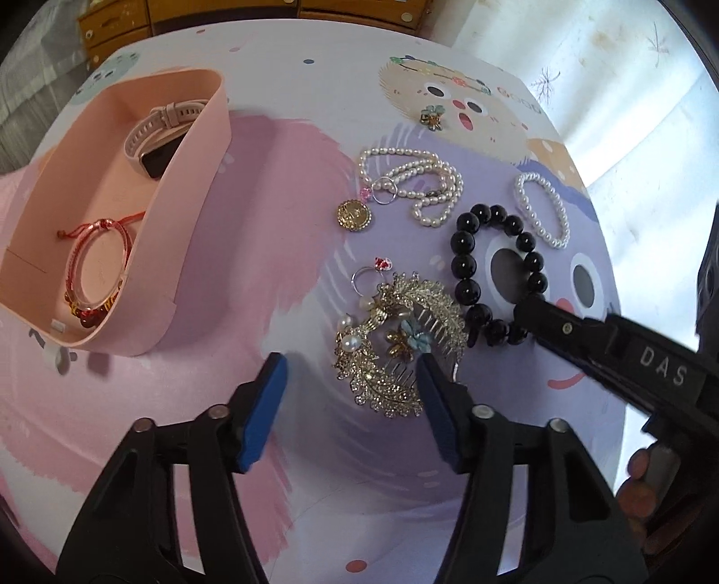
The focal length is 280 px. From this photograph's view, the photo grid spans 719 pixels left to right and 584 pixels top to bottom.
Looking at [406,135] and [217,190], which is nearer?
[217,190]

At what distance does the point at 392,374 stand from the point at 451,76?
327mm

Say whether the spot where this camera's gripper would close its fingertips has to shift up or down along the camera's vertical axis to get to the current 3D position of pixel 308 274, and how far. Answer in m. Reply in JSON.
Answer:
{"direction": "up", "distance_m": 0.039}

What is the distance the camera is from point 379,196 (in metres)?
0.167

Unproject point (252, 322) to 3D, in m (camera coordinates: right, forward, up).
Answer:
(-0.050, 0.132, -0.021)

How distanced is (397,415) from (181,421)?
0.114 m

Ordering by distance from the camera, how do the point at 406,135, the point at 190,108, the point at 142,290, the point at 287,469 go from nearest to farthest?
the point at 142,290 < the point at 287,469 < the point at 190,108 < the point at 406,135

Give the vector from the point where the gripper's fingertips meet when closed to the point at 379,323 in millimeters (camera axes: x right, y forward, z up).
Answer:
(14, 11, 13)

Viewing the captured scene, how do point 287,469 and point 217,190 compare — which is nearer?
point 287,469

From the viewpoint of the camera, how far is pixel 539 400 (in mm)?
148

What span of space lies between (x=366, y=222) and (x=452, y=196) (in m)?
0.070

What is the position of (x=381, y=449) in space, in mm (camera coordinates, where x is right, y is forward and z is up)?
(15, 124, -87)

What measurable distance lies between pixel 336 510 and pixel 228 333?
0.111 metres

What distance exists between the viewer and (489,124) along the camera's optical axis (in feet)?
0.735

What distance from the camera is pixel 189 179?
0.388 ft

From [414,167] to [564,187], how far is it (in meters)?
0.196

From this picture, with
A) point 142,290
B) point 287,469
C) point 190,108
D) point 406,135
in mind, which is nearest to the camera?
point 142,290

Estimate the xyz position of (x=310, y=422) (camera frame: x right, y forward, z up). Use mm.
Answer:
(-21, 122, -69)

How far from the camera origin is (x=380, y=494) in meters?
0.116

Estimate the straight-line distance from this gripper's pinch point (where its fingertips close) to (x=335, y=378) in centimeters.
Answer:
1.6

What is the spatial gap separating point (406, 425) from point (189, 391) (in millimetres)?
114

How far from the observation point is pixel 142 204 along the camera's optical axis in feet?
0.437

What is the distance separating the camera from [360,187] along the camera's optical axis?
0.167 meters

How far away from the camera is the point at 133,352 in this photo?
0.336 feet

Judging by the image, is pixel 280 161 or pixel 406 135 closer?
pixel 280 161

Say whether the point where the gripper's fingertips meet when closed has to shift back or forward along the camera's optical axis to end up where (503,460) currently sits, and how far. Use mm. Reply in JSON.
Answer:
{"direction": "back", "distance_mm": 79}

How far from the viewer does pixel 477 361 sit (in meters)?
0.148
